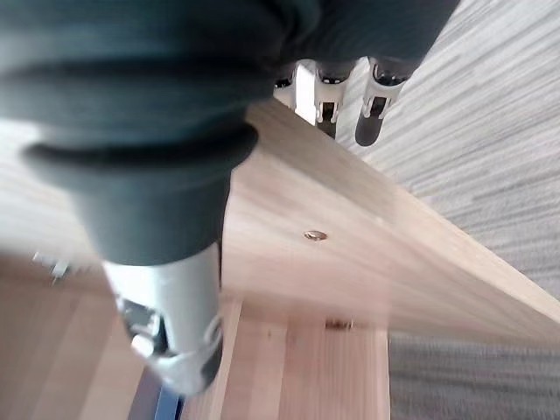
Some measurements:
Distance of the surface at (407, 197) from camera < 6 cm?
no

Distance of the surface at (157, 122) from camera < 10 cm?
yes

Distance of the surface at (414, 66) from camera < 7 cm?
no

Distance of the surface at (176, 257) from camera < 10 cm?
yes

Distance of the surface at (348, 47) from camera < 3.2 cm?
no

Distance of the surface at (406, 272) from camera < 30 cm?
yes

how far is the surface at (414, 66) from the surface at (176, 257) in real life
roughly 10.6 cm

